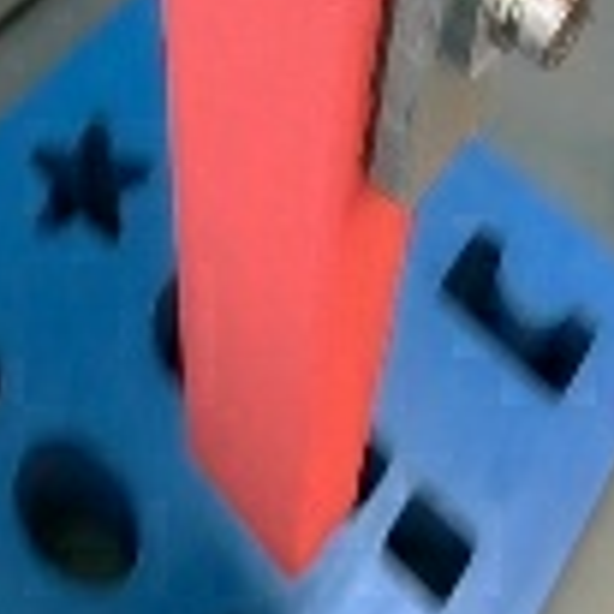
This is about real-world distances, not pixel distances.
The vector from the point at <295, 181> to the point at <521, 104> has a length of 13in.
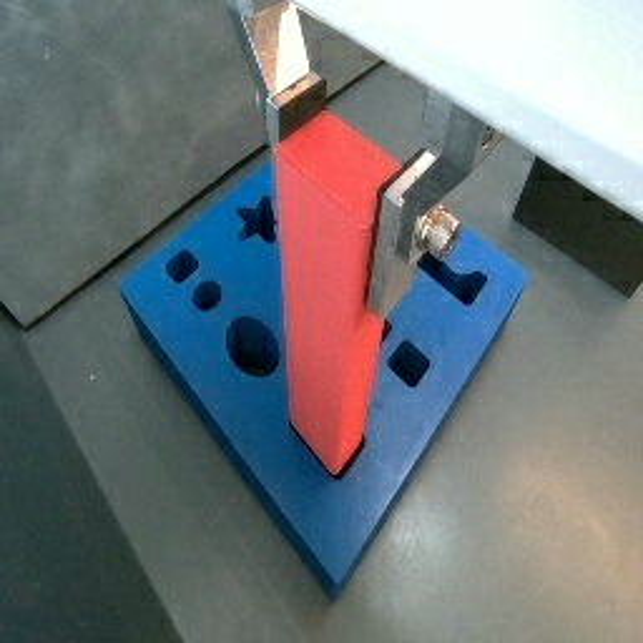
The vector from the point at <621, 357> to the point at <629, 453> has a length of 3in.
